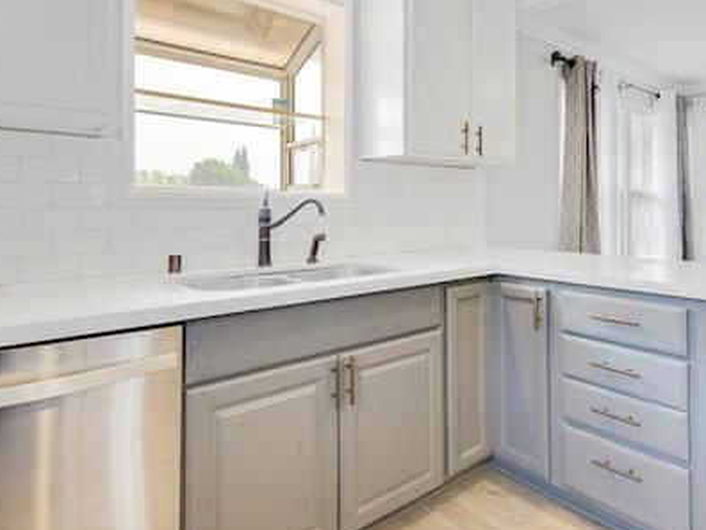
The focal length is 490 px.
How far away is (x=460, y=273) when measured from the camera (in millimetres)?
1870

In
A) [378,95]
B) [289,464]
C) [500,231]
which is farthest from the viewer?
[500,231]

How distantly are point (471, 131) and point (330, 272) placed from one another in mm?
1014

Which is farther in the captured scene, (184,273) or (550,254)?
(550,254)

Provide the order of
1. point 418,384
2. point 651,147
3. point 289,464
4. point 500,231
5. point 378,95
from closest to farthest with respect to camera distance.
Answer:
point 289,464
point 418,384
point 378,95
point 500,231
point 651,147

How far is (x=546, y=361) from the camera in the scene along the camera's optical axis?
187 centimetres

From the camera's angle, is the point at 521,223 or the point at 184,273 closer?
the point at 184,273

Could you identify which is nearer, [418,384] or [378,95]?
[418,384]

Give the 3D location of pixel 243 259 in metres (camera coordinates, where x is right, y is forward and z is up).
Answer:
(-0.43, 2.00, 0.03)

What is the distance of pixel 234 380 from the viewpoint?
1.38m

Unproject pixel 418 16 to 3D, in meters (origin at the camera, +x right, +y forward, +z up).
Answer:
(0.30, 2.10, 1.12)

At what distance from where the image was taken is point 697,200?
16.6 feet

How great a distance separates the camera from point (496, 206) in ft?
10.0

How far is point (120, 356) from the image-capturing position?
1175 millimetres

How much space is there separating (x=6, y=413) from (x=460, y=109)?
6.71 ft

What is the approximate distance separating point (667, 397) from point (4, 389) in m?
1.76

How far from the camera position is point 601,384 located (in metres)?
1.70

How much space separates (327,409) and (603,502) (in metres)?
1.04

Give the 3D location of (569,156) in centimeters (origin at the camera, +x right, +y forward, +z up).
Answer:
(161, 345, 81)

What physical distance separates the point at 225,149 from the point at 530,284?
1.38 m

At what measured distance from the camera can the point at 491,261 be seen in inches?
81.9

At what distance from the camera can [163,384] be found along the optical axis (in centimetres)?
124

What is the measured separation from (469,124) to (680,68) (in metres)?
3.43
